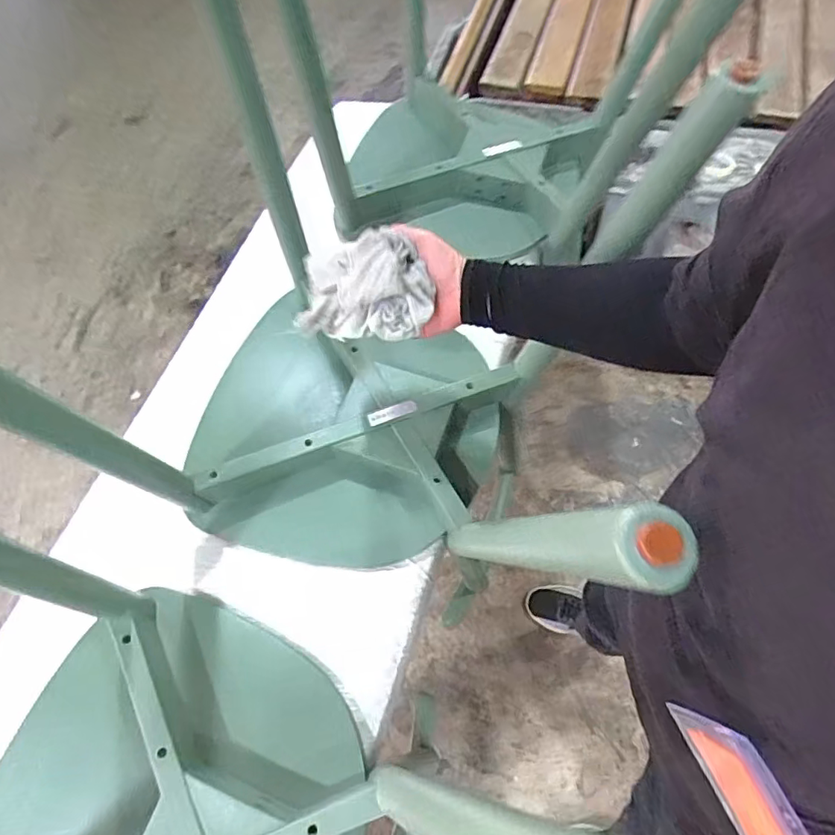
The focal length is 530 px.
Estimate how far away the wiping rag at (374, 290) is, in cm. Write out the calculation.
Opposite edges: (298, 314), (433, 313)
Real size: about 13.8 cm
Apparent size = sqrt((433 - 298)^2 + (314 - 313)^2) = 135 px
Depth = focal length * real size / apparent size = 530 * 13.8 / 135 = 54.2 cm
